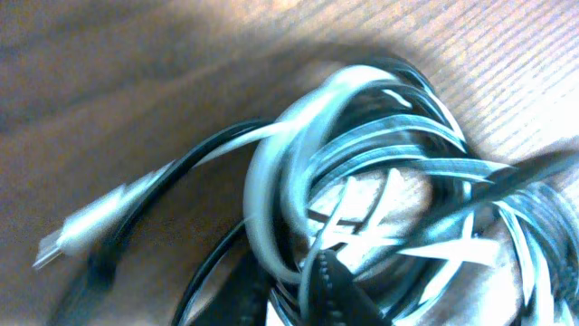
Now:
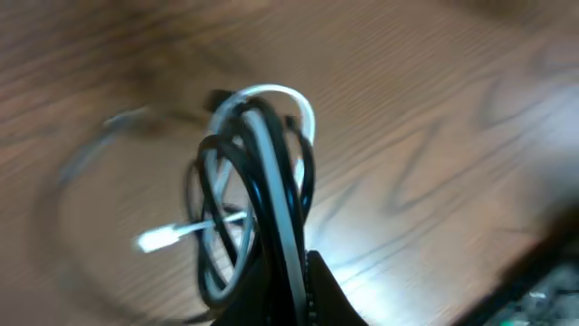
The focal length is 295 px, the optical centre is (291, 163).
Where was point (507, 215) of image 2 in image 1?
out of view
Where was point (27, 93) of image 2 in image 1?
out of view
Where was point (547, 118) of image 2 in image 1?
out of view
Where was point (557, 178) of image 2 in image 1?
out of view
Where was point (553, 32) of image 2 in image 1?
out of view
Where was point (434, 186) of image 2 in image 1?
out of view
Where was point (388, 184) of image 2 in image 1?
out of view
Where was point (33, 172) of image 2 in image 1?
out of view
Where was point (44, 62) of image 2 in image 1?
out of view
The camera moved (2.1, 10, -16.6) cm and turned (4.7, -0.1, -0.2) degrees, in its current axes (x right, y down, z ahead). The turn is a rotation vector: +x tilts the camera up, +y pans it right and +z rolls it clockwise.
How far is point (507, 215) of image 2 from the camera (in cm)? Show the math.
Match in image 1: out of view, so can't triangulate
Depth by eye ≈ 32.9 cm
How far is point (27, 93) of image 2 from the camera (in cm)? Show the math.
Match in image 1: out of view, so can't triangulate
Depth by eye ≈ 22.6 cm
